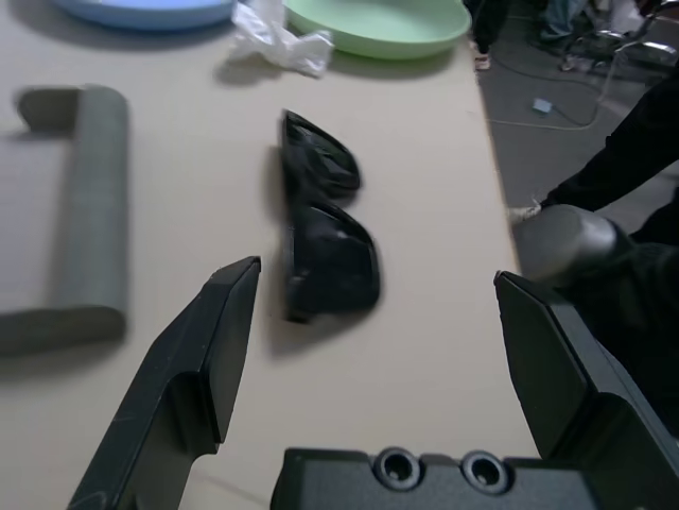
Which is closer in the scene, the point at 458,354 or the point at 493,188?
the point at 458,354

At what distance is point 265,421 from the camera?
0.17 metres

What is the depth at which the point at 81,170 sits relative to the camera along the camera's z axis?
0.665 ft

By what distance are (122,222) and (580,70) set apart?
102.23 inches

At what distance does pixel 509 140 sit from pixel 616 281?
1416 millimetres

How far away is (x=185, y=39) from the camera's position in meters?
0.35

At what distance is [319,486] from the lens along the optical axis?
2.21 inches

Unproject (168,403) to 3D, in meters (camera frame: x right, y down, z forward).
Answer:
(-0.031, 0.026, 0.075)

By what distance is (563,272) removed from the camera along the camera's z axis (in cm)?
43.6

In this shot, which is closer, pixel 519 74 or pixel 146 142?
pixel 146 142

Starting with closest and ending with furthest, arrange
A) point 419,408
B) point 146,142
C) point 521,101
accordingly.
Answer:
point 419,408, point 146,142, point 521,101

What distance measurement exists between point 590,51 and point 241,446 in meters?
2.67

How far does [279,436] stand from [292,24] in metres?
0.37

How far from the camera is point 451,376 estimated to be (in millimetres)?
196

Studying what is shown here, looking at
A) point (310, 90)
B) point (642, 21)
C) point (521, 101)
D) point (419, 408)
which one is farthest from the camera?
point (642, 21)

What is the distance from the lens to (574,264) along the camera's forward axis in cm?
43.3

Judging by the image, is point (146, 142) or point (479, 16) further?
point (479, 16)

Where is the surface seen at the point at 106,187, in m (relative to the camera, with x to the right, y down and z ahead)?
(-0.113, -0.034, 0.202)

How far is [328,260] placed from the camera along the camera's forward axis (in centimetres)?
20.7

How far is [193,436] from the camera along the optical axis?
0.09 meters

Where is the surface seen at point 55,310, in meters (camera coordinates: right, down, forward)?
(-0.106, 0.020, 0.155)

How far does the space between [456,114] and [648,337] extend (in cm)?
25.1

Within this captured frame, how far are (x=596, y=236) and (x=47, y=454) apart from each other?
1.585 ft
